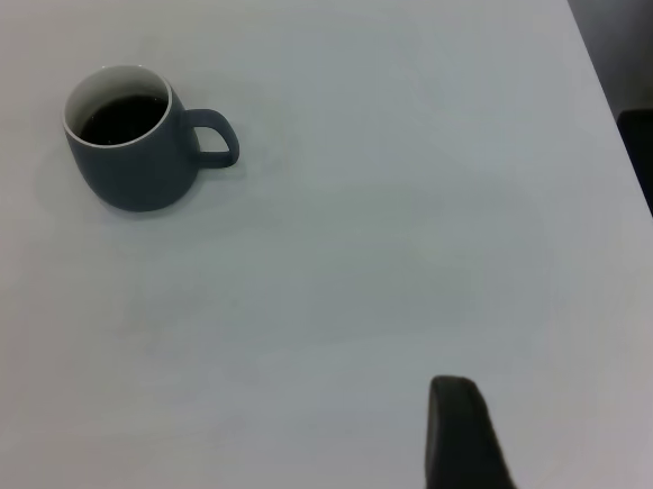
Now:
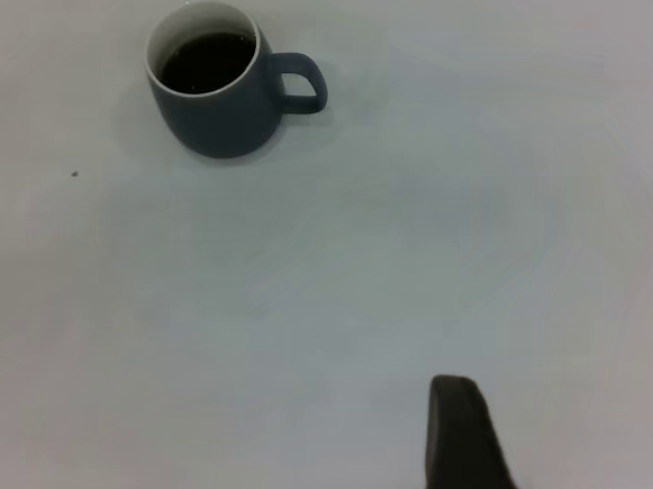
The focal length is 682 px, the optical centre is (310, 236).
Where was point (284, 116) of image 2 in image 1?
[200, 171]
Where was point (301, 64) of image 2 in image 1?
[213, 119]
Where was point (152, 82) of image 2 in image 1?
[70, 138]
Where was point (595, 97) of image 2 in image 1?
[480, 142]
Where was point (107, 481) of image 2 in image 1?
out of view
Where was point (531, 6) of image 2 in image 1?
[419, 69]
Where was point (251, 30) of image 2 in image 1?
[163, 90]
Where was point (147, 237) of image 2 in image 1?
[67, 289]
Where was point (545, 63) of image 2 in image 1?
[435, 116]
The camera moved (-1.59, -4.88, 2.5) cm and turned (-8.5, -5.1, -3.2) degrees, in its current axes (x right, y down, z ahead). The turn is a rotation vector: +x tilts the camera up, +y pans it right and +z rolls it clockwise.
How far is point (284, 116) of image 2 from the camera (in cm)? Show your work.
Same point in image 1: (200, 171)
Lens distortion: small
Corrected for the turn = (200, 171) rotated by (8.5, 5.1, 3.2) degrees = (266, 63)
Parallax in y = 63 - 116 = -53 px
Pixels from centre = 63 - 236 = -173 px
Depth = (focal length · move down - pixels from centre · move ahead) / parallax = (682 · (-4.88) - (-173) · 2.5) / (-53) = (-3328.16 - (-432.5)) / (-53) = -2895.66 / (-53) = 54.6 cm
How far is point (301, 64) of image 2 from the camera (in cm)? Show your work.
Same point in image 1: (213, 119)
Lens distortion: small
Corrected for the turn = (213, 119) rotated by (8.5, 5.1, 3.2) degrees = (282, 9)
Parallax in y = 9 - 64 = -55 px
Pixels from centre = 9 - 236 = -227 px
Depth = (focal length · move down - pixels from centre · move ahead) / parallax = (682 · (-4.88) - (-227) · 2.5) / (-55) = (-3328.16 - (-567.5)) / (-55) = -2760.66 / (-55) = 50.2 cm
